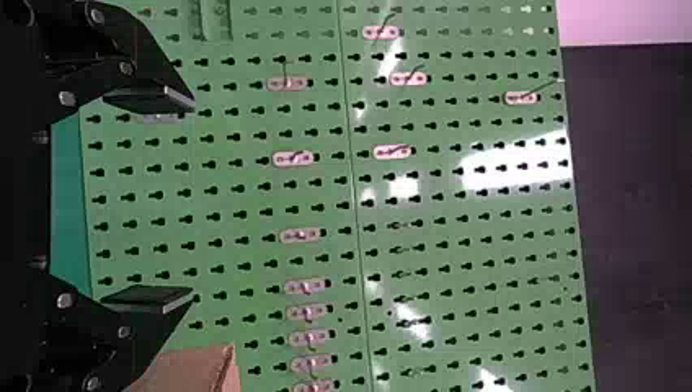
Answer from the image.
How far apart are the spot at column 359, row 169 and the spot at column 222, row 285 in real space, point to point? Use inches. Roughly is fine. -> approx 15 in
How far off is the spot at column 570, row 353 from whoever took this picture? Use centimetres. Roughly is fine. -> Approximately 86 cm.
